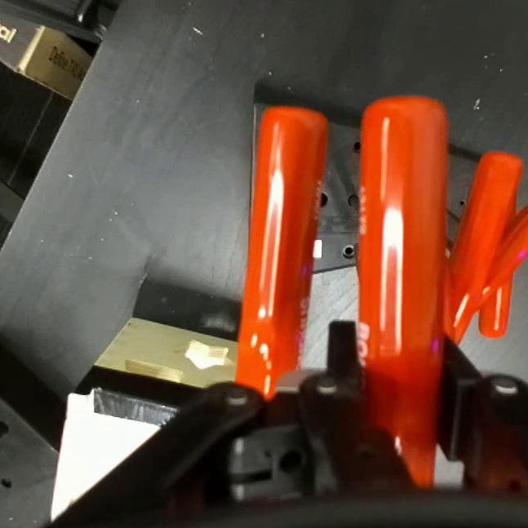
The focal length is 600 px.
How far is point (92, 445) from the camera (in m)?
0.395
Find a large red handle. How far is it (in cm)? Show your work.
Location: (291, 139)
Opposite edges: (248, 249), (312, 256)
Span in pixels = √((312 - 248)² + (256 - 249)²) = 64 px
Physical span ≈ 1.9 cm
Distance = focal length · physical span / span in pixels = 600 · 1.9 / 64 = 17.8 cm
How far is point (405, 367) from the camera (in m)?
0.144
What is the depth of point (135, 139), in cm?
46.8
